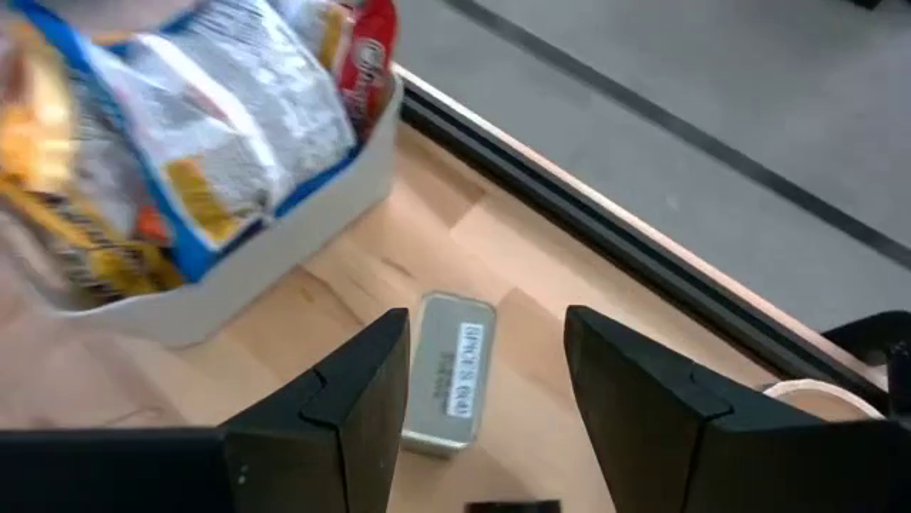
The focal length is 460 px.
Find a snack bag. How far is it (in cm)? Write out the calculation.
Position in the image: (222, 104)
Edge pixels: (123, 130), (288, 29)
Size in pixels = √((288 − 123)² + (130 − 29)²) = 193 px
Actual size ≈ 8.8 cm
Distance from the camera = focal length × actual size ÷ size in pixels = 460 × 8.8 ÷ 193 = 21.0 cm
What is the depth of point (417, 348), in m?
0.186
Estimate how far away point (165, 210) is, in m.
0.194
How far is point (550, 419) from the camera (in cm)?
25.4
